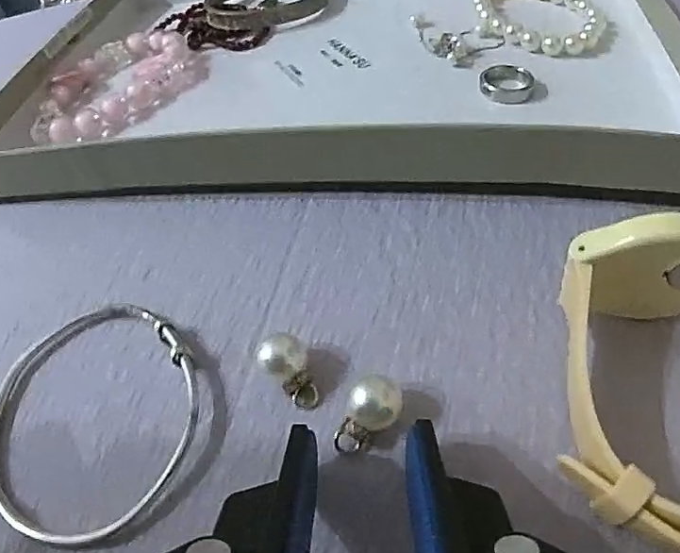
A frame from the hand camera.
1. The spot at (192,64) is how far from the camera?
26.4 centimetres
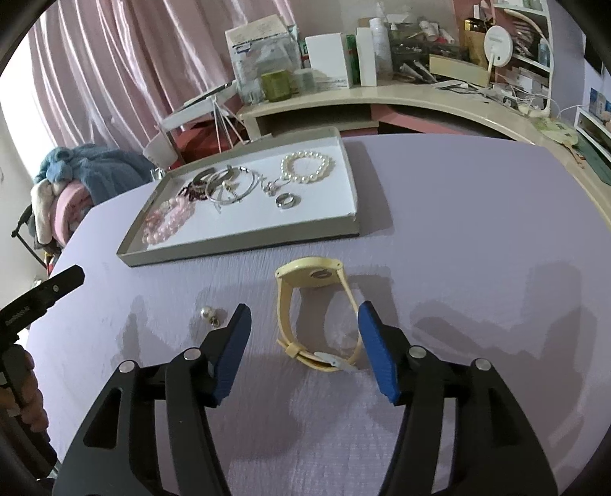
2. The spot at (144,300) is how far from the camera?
21.2 centimetres
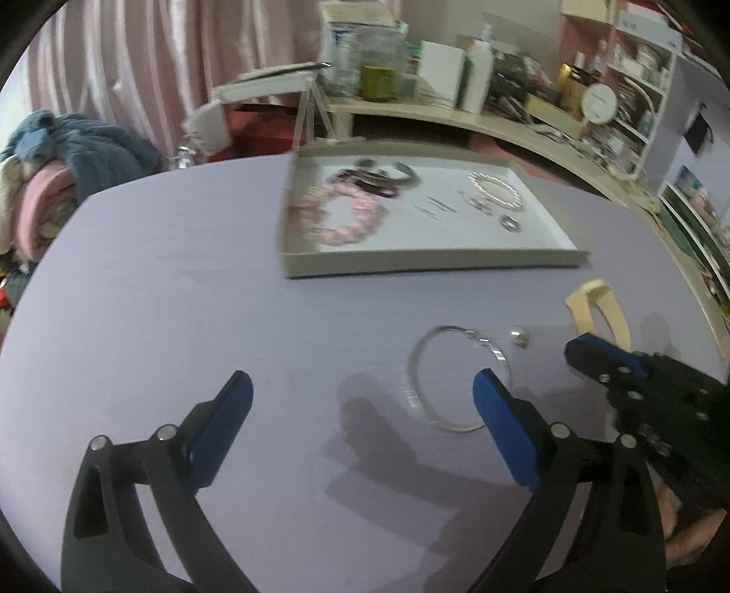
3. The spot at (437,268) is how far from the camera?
21.5 centimetres
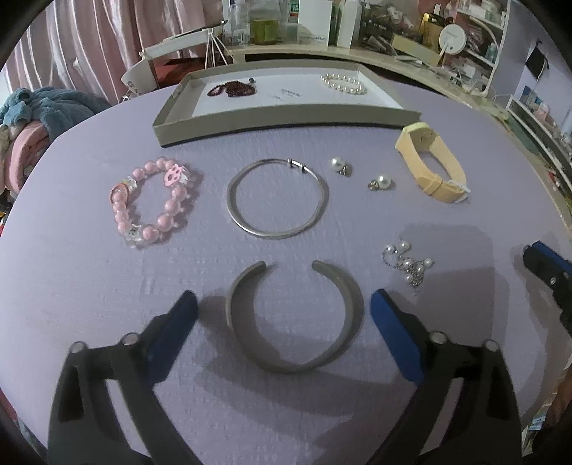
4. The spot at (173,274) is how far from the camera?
12.4 centimetres
